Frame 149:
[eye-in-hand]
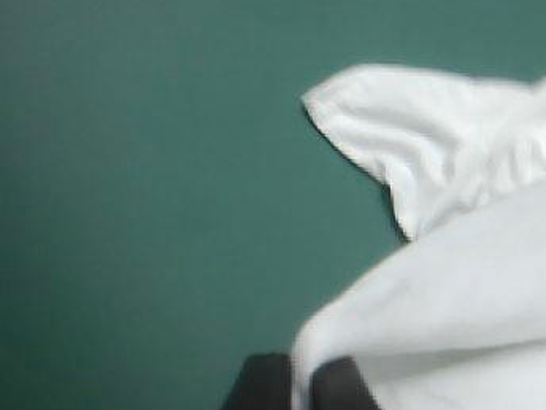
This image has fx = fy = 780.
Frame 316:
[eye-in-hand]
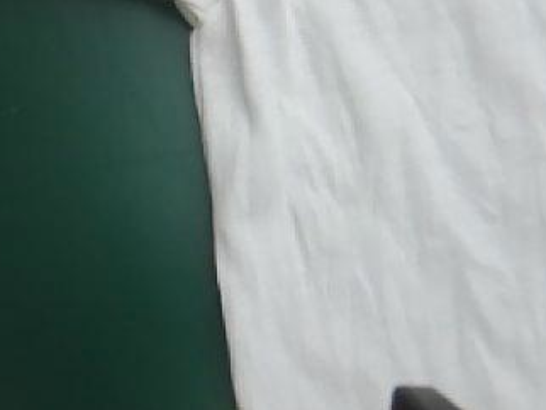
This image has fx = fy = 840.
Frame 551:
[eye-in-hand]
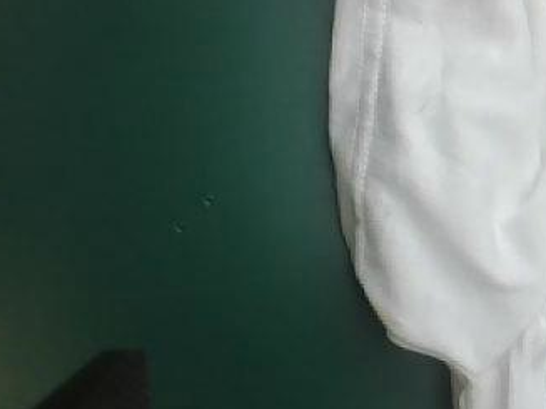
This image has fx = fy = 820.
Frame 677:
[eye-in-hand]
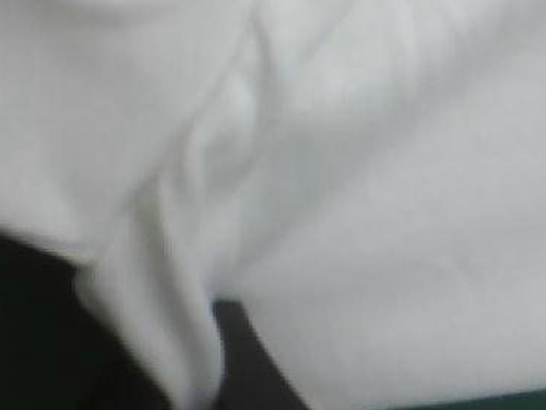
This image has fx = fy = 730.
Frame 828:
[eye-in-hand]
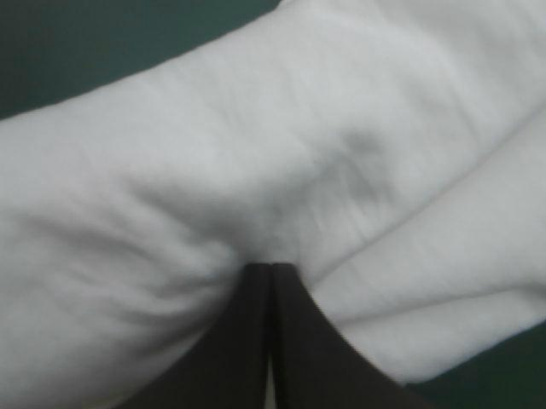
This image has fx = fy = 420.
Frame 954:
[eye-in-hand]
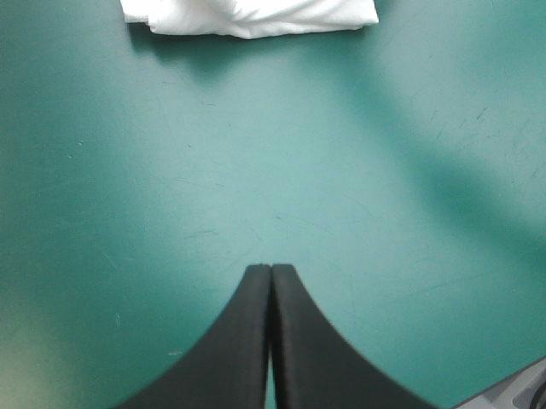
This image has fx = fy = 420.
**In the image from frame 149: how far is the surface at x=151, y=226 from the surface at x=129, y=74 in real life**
0.103 meters

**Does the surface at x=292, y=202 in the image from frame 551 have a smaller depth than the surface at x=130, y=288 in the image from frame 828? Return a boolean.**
false

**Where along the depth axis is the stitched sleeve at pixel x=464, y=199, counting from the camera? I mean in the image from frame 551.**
0.263 meters

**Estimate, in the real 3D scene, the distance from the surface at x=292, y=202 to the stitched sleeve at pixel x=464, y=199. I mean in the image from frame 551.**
0.060 meters

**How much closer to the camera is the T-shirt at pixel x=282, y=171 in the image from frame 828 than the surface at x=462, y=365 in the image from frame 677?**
0.022 meters

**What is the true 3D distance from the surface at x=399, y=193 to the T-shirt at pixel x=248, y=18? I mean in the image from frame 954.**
0.212 meters

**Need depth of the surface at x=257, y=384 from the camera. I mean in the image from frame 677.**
0.091 meters

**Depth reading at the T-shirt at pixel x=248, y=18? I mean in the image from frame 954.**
0.385 meters

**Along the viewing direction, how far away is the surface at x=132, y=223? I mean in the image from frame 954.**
0.345 meters

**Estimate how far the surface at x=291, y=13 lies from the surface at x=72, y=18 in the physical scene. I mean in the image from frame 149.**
0.141 meters

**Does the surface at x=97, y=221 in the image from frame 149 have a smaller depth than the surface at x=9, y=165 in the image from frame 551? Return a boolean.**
false

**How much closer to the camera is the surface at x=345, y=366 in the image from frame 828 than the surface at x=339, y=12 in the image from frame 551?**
0.221 meters

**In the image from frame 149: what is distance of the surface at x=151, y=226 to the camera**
0.460 meters

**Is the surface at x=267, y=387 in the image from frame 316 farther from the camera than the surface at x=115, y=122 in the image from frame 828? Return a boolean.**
true

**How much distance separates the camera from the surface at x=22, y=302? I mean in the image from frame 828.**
0.103 meters

